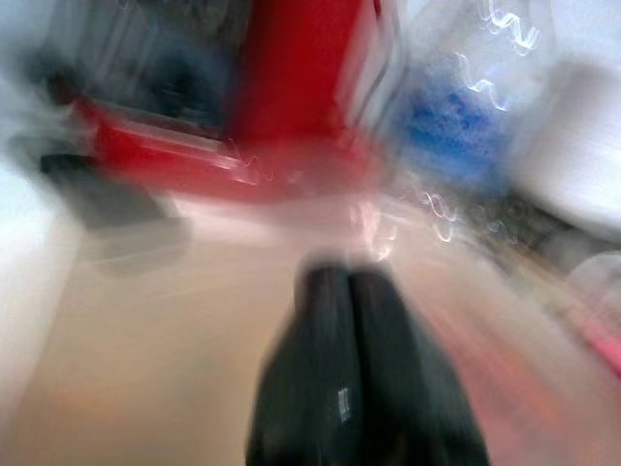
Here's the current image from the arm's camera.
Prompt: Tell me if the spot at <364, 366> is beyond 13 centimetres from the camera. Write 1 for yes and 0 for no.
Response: 0

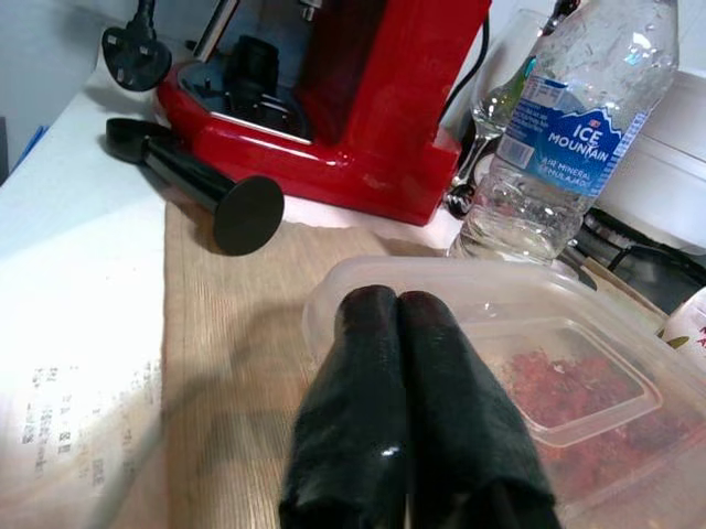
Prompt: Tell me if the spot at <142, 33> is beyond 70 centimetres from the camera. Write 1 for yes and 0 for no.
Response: 0

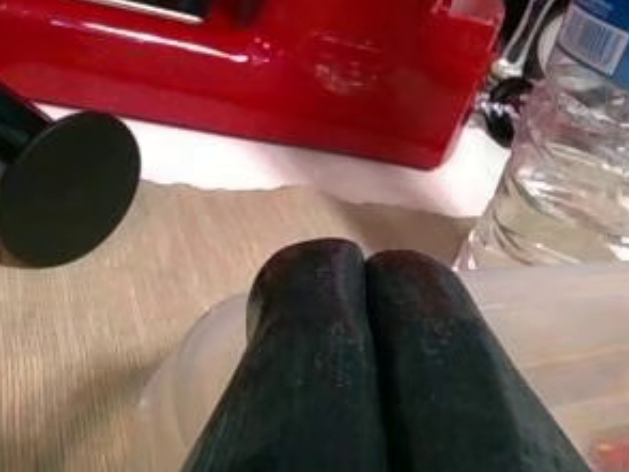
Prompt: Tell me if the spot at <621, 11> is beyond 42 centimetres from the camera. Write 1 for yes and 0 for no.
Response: 0

